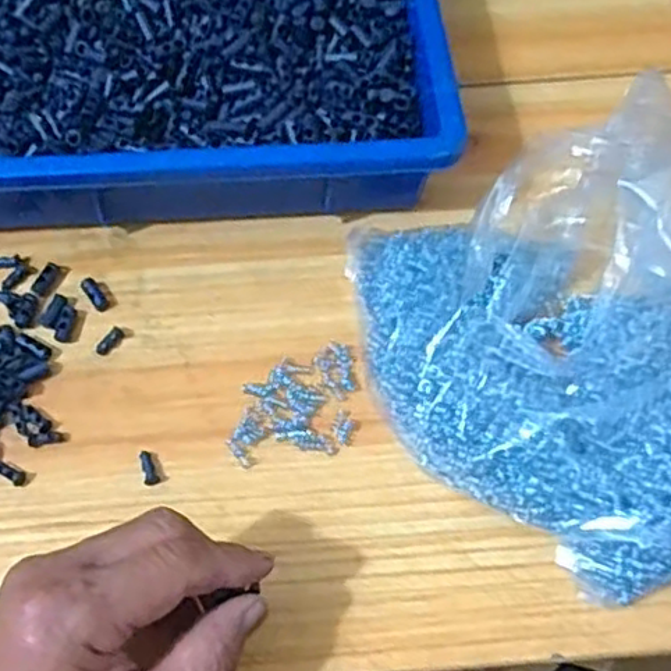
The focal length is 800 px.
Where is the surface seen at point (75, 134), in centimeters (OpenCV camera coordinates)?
(-13.2, -10.1, 40.4)

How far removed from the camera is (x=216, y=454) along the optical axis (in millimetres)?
380

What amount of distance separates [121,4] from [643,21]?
0.318 m

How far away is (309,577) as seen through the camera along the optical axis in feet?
1.164

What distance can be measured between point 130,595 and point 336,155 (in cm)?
23.0

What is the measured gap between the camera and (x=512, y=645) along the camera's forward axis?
1.126ft

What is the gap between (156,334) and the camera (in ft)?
1.335

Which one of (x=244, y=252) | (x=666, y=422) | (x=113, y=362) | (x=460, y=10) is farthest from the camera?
(x=460, y=10)

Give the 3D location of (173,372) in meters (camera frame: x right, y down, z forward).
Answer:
(-0.082, 0.019, 0.397)

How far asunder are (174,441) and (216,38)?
0.716 ft

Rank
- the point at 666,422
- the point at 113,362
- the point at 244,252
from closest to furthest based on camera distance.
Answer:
1. the point at 666,422
2. the point at 113,362
3. the point at 244,252

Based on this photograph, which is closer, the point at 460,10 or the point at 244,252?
the point at 244,252

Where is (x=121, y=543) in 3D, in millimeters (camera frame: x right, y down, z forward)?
(-78, 75, 280)

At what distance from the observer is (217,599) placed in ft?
0.966

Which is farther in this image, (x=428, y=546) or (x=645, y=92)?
(x=645, y=92)

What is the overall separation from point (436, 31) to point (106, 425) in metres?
0.262

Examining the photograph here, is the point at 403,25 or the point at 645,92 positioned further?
the point at 403,25

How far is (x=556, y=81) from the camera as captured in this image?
50.7 centimetres

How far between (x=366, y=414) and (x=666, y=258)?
0.146 meters

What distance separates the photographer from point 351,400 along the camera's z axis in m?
0.391

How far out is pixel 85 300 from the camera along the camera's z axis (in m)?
0.411

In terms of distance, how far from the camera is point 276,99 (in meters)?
0.425

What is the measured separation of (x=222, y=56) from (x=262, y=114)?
0.043m
